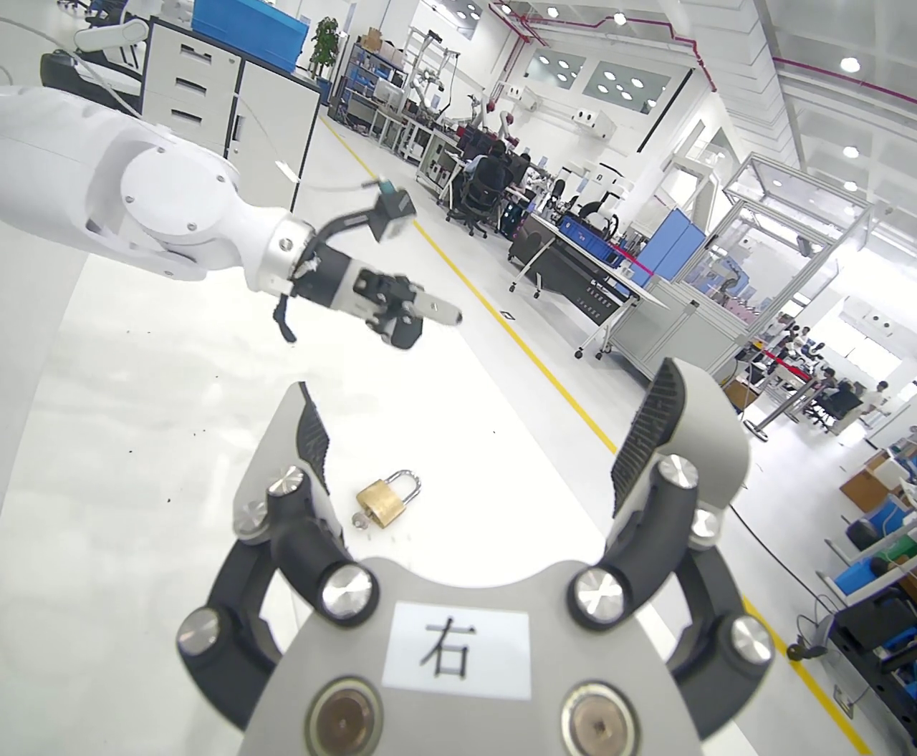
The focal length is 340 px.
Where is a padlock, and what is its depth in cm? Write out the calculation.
Position in the image: (380, 502)
Edge pixels: (378, 480), (404, 508)
Apparent size = √((404 - 378)² + (508 - 480)²) = 38 px
Actual size ≈ 4.2 cm
Depth = focal length × actual size / apparent size = 340 × 4.2 / 38 = 37.6 cm
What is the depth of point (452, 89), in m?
6.030
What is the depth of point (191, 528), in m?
0.279
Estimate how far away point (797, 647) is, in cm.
127.2
